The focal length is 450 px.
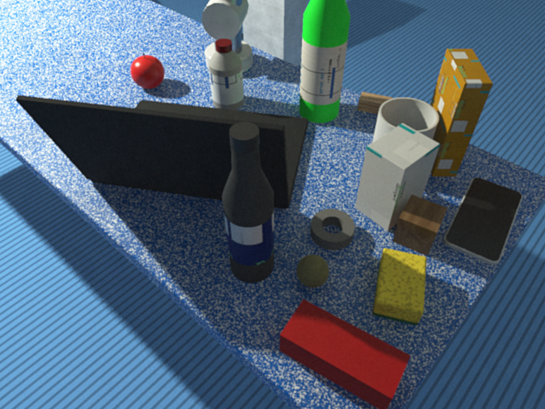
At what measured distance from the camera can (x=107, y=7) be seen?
1191 millimetres

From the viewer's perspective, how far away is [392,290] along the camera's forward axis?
558mm

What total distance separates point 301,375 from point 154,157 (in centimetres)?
33.9

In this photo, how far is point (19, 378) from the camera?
45.77 inches

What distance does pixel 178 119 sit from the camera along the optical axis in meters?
0.521

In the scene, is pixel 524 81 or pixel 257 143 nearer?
pixel 257 143

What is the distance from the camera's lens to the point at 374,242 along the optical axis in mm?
652

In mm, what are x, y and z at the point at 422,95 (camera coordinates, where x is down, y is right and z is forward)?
(-491, 673, 2035)

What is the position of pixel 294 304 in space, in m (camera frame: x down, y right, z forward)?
(0.128, 0.028, 0.584)

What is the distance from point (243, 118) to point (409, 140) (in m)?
0.334

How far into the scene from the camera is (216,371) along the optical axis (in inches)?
46.31

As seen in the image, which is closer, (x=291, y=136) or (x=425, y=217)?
(x=425, y=217)

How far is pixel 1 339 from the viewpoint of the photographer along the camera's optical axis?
1.237 metres

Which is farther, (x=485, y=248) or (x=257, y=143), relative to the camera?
(x=485, y=248)

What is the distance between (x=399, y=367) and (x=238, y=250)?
0.225 meters

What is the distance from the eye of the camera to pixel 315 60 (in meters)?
0.756

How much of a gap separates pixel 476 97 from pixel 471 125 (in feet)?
0.159
